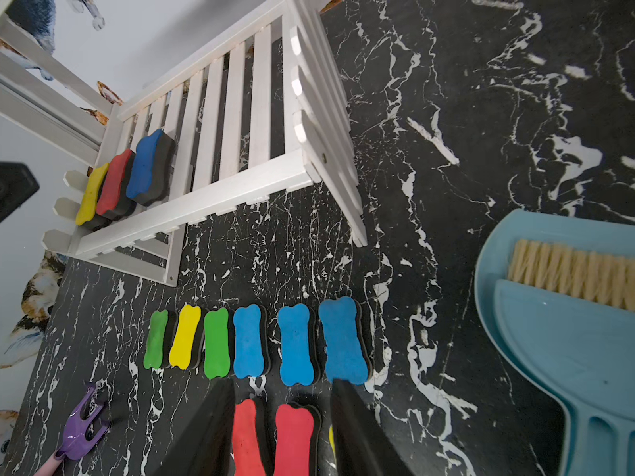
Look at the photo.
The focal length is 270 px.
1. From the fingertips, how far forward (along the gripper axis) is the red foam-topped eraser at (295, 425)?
roughly 8.5 cm
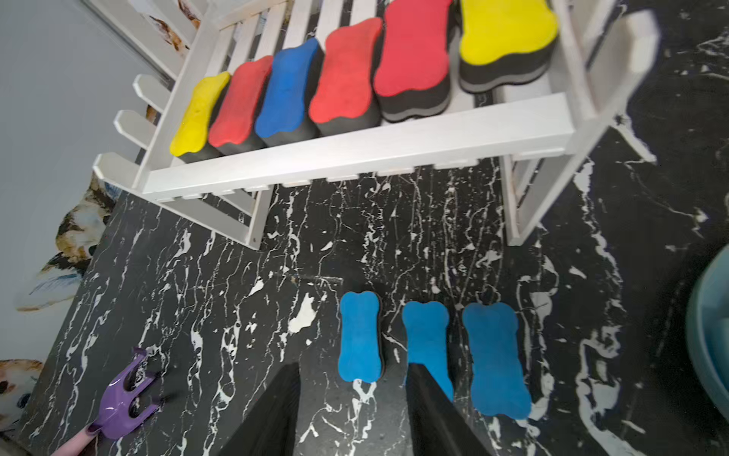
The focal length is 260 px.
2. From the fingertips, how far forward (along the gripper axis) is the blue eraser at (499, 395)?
roughly 5.0 cm
